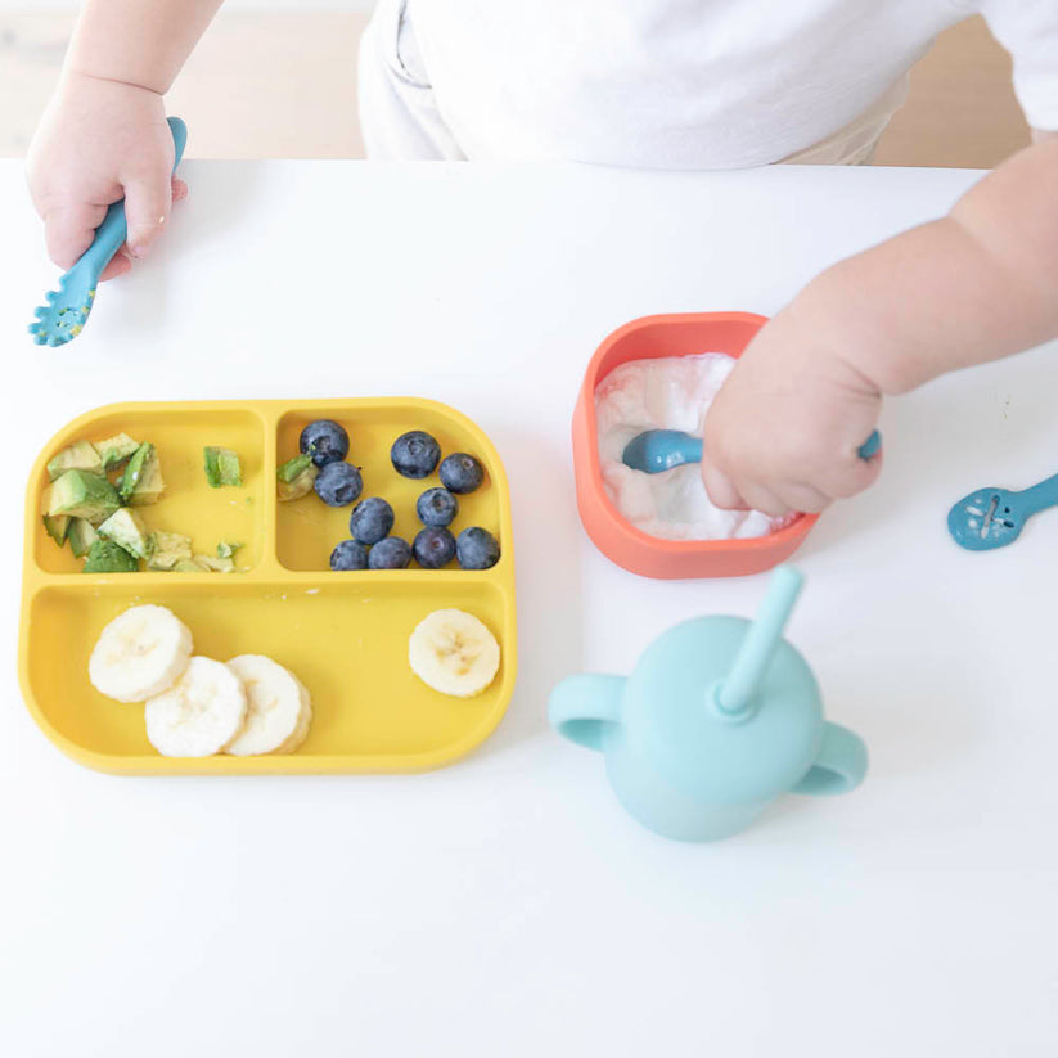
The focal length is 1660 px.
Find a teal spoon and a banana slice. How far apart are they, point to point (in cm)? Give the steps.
Teal spoon: at (690, 450), depth ≈ 71.5 cm
Banana slice: at (140, 654), depth ≈ 68.4 cm
Difference across the image ≈ 24.6 cm
Depth difference = 71.5 - 68.4 = 3.1 cm
Distance = √(difference across the image² + depth difference²) = √(24.6² + 3.1²) = 24.8 cm
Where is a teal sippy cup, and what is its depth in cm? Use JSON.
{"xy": [712, 723], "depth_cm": 60.5}
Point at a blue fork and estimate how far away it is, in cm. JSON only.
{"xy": [89, 269], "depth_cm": 73.8}
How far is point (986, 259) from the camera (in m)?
0.65
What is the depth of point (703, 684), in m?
0.61
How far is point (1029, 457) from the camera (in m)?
0.75
